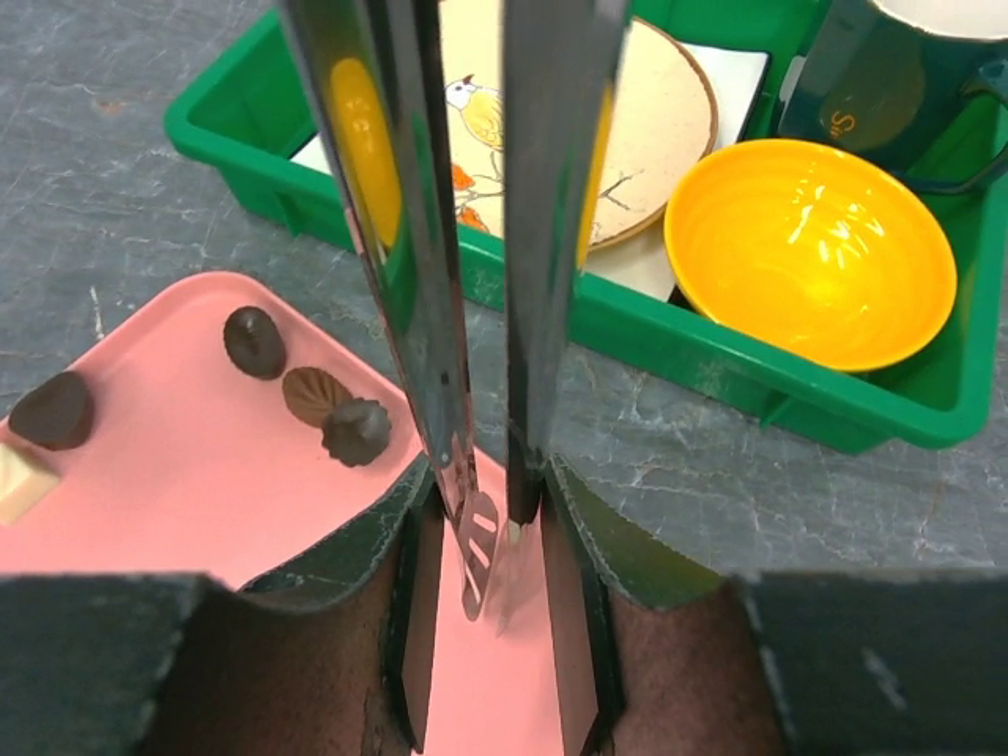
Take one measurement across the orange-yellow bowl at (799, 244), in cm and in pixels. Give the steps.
Actual span ≈ 12.4 cm
Edges: (674, 194), (951, 306)
Span in pixels = √((951 − 674)² + (306 − 194)²) = 299 px
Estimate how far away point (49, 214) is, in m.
0.336
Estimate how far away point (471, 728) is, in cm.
22.7
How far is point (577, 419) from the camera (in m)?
0.286
